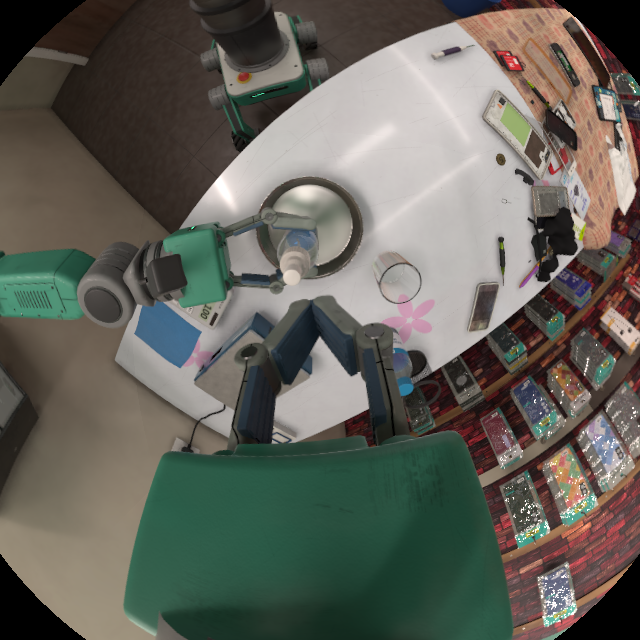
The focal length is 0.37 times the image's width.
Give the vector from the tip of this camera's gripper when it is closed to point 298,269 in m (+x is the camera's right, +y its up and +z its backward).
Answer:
(-0.014, 0.039, -0.045)

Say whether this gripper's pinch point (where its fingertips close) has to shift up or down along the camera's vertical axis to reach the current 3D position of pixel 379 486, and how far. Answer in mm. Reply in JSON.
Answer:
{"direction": "down", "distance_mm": 27}

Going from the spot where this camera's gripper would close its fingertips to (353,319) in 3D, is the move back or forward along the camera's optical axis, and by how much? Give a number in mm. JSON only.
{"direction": "back", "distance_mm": 23}

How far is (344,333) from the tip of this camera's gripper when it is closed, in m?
0.03

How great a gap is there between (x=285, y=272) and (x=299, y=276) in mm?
11

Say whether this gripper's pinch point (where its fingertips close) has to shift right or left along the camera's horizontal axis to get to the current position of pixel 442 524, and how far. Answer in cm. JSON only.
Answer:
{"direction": "right", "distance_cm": 2.1}

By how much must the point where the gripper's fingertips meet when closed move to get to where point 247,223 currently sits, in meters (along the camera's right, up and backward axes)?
(-0.065, 0.091, -0.076)

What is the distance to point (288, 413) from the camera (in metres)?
0.60

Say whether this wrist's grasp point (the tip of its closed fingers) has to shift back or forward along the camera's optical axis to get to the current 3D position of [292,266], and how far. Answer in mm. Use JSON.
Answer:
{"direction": "forward", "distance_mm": 45}

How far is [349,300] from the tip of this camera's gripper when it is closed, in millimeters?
299

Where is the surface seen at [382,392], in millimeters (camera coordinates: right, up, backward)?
(19, -22, -68)

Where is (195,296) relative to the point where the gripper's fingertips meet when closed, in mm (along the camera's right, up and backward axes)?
(-116, 24, -79)

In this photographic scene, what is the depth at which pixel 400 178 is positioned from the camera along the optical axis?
0.997 feet

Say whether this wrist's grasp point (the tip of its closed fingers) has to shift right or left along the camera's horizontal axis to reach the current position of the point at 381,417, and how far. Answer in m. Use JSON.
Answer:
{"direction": "right", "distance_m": 0.020}

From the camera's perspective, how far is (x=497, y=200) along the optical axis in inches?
12.07

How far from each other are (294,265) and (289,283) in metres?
0.01

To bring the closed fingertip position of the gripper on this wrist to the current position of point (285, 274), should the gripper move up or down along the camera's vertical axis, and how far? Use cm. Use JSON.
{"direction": "up", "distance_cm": 3.5}

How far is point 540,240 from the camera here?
0.33 meters

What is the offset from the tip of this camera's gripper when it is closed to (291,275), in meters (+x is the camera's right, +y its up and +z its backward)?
(-0.018, 0.034, -0.042)

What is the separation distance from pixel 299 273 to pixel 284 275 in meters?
0.01
